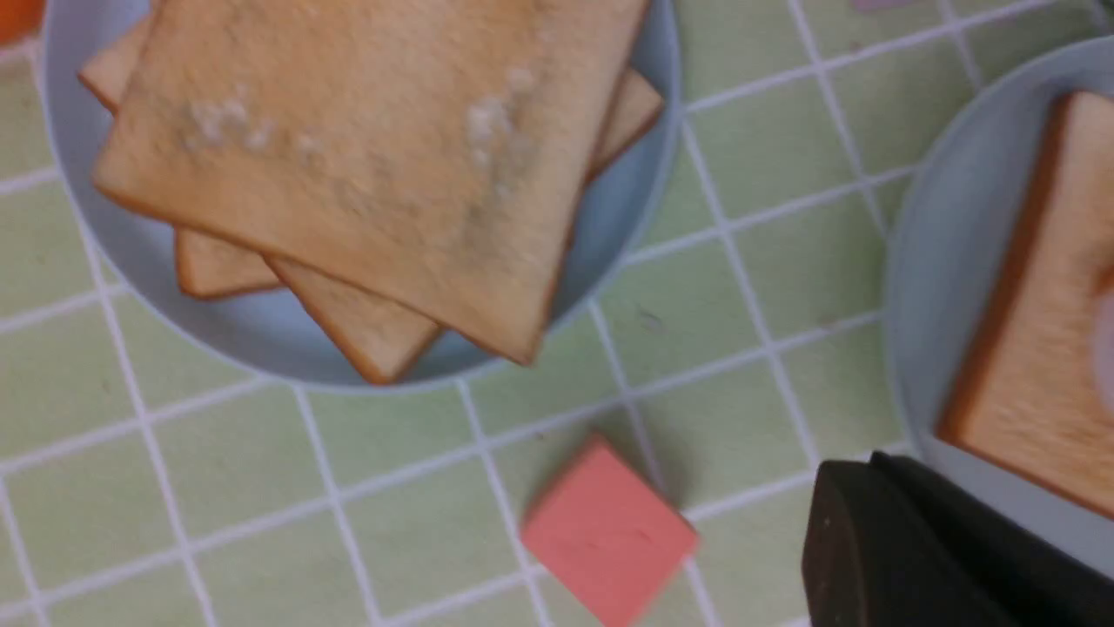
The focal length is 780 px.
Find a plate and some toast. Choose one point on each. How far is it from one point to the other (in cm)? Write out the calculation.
Plate: at (257, 329), depth ≈ 24.9 cm
Toast: at (435, 184), depth ≈ 21.8 cm
Offset across the image ≈ 7.4 cm
Depth offset = 24.9 - 21.8 = 3.1 cm
Total distance = √(offset across the image² + depth offset²) = √(7.4² + 3.1²) = 8.0 cm
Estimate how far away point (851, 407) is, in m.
0.252
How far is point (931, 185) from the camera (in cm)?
25.8
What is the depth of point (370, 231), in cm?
21.7
